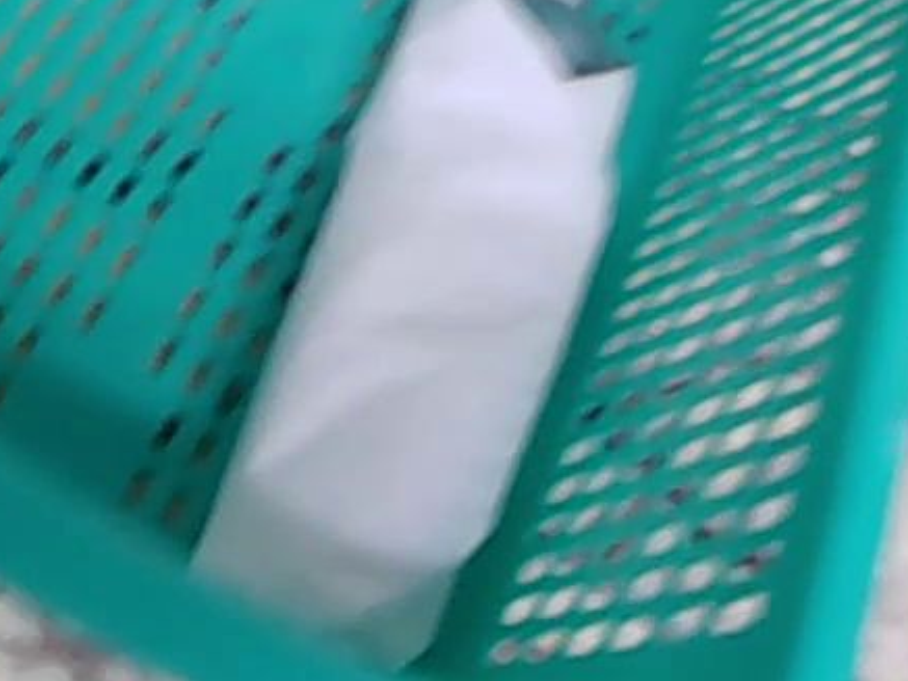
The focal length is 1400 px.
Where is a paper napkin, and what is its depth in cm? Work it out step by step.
Location: (424, 370)
Edges: (313, 247), (566, 342)
Size in the image = sqrt((566 - 313)^2 + (342 - 247)^2) = 270 px
Physical size: about 6.1 cm
Distance = focal length * physical size / size in the image = 1400 * 6.1 / 270 = 31.6 cm
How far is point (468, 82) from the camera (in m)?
0.341
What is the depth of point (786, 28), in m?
0.377
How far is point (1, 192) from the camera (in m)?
0.289
